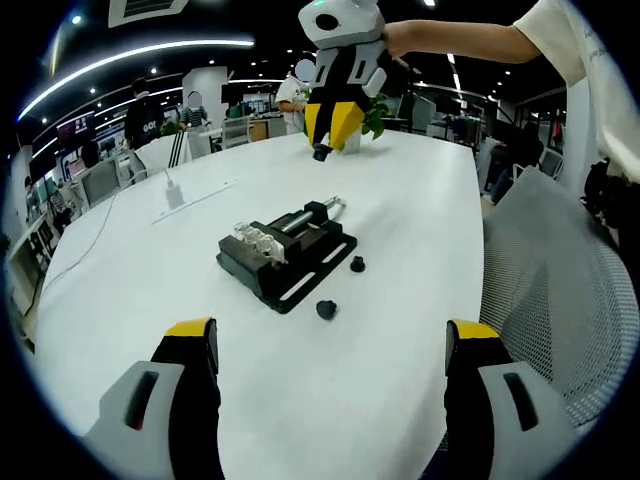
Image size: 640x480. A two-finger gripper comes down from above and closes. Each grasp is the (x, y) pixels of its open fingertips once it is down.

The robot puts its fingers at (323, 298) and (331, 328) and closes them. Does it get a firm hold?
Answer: Yes

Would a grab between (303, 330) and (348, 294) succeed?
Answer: Yes

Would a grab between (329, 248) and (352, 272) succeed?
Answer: No

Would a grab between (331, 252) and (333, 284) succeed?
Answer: No

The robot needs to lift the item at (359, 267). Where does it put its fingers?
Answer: [[355, 251], [362, 283]]

